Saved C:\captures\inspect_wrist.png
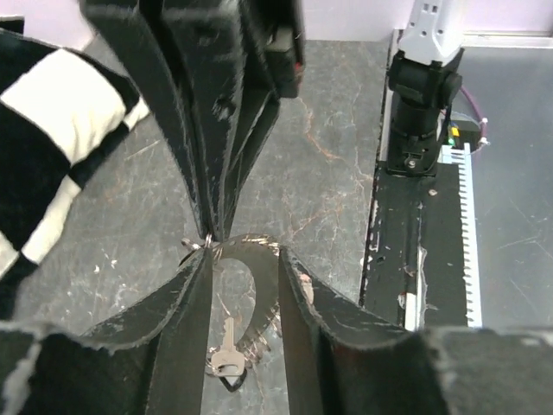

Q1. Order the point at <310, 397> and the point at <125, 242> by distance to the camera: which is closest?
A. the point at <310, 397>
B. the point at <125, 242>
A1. A

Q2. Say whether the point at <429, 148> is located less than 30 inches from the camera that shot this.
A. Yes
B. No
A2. A

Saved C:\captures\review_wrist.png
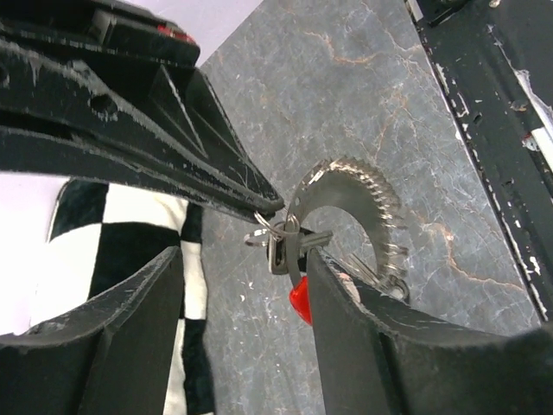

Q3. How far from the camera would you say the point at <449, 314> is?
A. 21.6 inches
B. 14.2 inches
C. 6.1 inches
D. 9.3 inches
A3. B

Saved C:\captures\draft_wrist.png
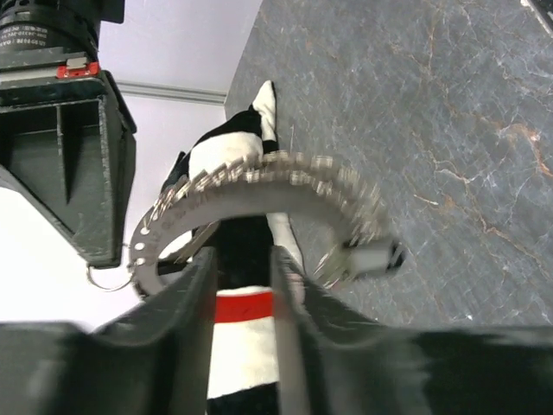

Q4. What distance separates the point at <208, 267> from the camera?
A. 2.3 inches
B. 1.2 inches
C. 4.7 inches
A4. C

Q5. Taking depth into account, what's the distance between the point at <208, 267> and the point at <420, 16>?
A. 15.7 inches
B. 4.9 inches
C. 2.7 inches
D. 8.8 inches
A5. A

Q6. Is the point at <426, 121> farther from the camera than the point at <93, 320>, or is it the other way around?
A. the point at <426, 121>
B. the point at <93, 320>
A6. B

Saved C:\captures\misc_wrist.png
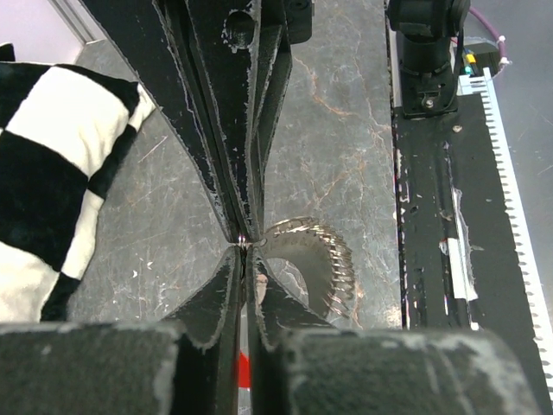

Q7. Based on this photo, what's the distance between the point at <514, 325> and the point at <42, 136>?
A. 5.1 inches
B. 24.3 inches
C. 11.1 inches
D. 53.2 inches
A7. B

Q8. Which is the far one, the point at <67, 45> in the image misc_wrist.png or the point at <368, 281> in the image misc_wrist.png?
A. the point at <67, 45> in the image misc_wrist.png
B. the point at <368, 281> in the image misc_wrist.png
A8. A

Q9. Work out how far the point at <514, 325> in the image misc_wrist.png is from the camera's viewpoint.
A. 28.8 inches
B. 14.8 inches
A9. B

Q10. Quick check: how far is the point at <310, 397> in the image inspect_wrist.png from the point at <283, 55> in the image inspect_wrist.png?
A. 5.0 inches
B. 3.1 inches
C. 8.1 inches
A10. A

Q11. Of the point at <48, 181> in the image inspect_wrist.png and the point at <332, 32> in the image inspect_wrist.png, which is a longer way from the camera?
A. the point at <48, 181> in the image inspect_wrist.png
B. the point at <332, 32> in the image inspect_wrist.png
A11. B

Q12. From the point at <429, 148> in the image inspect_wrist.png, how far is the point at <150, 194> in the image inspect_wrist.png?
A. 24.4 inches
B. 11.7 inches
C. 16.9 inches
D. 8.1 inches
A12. C

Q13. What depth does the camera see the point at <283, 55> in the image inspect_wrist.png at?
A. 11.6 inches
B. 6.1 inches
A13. B

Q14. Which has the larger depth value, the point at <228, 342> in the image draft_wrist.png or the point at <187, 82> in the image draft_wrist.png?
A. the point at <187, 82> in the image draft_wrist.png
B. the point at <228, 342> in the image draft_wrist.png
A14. A

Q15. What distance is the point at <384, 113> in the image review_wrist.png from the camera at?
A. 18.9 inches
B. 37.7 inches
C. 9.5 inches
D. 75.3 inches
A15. A

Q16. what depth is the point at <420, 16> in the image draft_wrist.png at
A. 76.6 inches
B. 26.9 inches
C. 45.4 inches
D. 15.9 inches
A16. D

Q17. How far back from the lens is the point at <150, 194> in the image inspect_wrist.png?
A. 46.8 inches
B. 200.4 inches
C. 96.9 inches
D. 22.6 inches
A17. D

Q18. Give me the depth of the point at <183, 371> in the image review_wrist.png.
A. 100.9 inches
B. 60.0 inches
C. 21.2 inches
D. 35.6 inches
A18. C

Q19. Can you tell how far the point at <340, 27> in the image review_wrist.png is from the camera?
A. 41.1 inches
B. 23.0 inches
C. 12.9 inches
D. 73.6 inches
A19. B

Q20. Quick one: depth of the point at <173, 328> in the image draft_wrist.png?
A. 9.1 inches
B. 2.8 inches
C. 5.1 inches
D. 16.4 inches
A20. B

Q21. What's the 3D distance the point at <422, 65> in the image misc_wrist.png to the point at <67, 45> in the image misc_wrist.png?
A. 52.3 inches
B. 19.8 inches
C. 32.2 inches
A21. C

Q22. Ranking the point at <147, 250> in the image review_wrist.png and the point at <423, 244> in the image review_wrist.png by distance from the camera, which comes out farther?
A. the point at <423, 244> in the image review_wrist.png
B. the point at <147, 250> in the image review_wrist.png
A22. B

